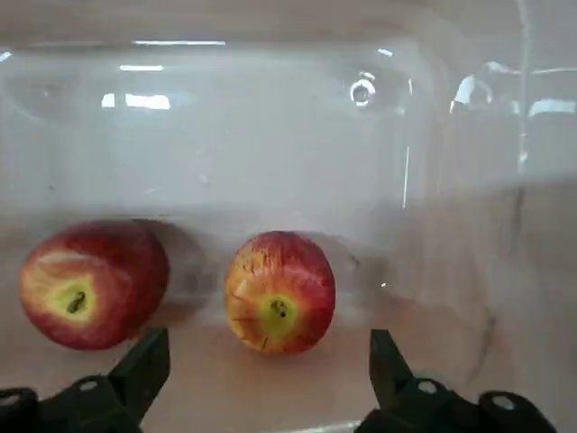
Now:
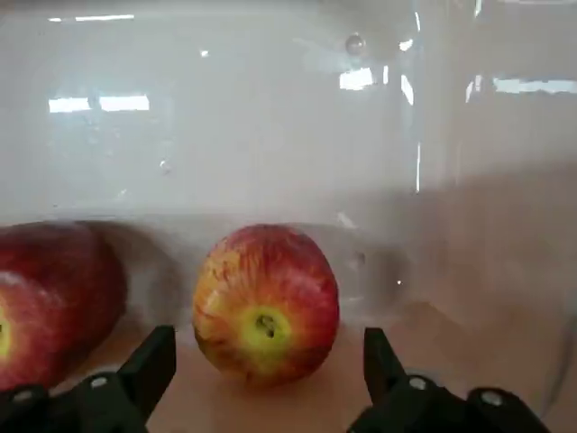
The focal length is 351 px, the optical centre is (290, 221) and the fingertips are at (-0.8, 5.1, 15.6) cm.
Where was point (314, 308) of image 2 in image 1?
[316, 297]
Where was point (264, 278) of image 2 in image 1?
[280, 273]
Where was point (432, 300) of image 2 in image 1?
[409, 299]
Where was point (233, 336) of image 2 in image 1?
[255, 314]
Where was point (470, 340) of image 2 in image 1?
[432, 330]
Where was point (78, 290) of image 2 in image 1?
[142, 273]
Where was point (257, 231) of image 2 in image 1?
[276, 237]
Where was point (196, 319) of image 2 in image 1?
[228, 300]
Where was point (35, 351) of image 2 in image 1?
[109, 315]
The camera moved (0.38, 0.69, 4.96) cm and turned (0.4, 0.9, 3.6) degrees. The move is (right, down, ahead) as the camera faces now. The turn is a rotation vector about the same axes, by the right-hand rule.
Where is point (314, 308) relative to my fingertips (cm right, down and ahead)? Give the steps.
In image 1: (316, 297)
Lens distortion: small
Corrected for the turn = (316, 297) rotated by (-0.4, -0.9, -3.6) degrees = (315, 298)
Shift in y = 298 - 308 = -10 px
Pixels from centre = 298 - 221 = 77 px
Depth = (focal length * move down - pixels from centre * move ahead) / shift = (351 * 0.69 - 77 * 4.96) / (-10) = (242.19 - 381.92) / (-10) = -139.73 / (-10) = 14.0 cm
Right of the camera = (x - centre x) * depth / focal length = (314 - 290) * 14.0 / 351 = 1.0 cm
Down from the camera = (y - centre y) * depth / focal length = (308 - 221) * 14.0 / 351 = 3.5 cm
Offset = (right, down, depth) - fingertips = (1.0, 3.5, 14.0) - (-0.8, 5.1, 15.6) = (1.8, -1.6, -1.6) cm
Between the fingers? maybe
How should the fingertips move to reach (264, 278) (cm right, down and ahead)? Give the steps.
In image 1: (280, 273)
Lens distortion: small
Corrected for the turn = (280, 273) rotated by (-0.4, -0.9, -3.6) degrees = (278, 276)
Shift in x = 278 - 264 = 14 px
Pixels from centre = 278 - 290 = -12 px
Depth = (focal length * move right - pixels from centre * move ahead) / shift = (351 * 0.38 - (-12) * 4.96) / 14 = (133.38 - (-59.52)) / 14 = 192.9 / 14 = 13.8 cm
Right of the camera = (x - centre x) * depth / focal length = (264 - 290) * 13.8 / 351 = -1.0 cm
Down from the camera = (y - centre y) * depth / focal length = (278 - 221) * 13.8 / 351 = 2.2 cm
Offset = (right, down, depth) - fingertips = (-1.0, 2.2, 13.8) - (-0.8, 5.1, 15.6) = (-0.2, -2.9, -1.8) cm
Between the fingers? no
